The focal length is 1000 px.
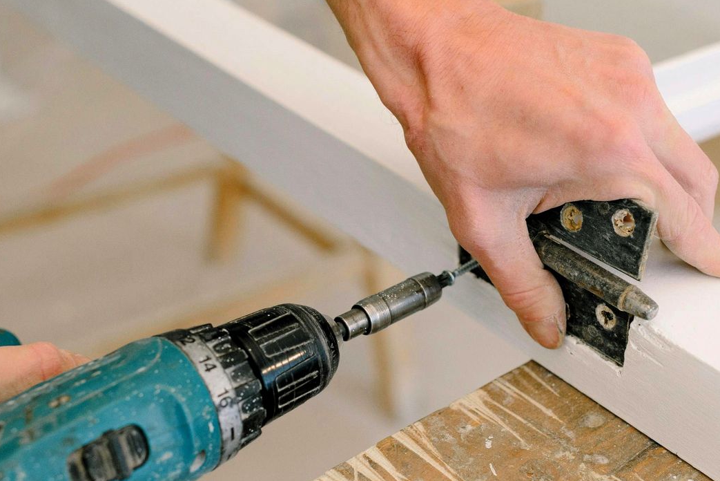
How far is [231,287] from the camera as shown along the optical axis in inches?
66.7

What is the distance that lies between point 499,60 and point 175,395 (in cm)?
25

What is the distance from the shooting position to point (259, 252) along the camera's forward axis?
2.26 metres

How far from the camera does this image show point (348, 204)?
2.43ft

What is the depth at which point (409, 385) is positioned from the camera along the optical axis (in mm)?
1817

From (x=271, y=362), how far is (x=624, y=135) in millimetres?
221

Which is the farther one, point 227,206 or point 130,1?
point 227,206

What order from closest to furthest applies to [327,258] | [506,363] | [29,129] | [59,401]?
[59,401] → [327,258] → [506,363] → [29,129]

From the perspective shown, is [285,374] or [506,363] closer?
[285,374]

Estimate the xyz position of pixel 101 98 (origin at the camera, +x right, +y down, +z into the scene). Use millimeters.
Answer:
(-718, -396, 2820)

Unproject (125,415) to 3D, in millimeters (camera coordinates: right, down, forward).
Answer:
(-113, 85, 493)

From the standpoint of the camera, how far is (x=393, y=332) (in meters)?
1.72

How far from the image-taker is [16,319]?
206cm

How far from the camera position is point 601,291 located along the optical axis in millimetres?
556

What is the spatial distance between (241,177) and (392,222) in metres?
1.31

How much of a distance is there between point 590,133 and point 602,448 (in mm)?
191

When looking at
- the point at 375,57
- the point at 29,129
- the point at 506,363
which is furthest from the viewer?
the point at 29,129

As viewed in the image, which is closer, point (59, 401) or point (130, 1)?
point (59, 401)

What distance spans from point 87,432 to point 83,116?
2357mm

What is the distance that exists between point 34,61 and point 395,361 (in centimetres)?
169

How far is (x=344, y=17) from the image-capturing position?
0.61 m

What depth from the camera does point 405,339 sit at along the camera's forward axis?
1789 millimetres

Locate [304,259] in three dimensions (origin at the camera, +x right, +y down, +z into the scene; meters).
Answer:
(-0.12, 0.04, 2.24)
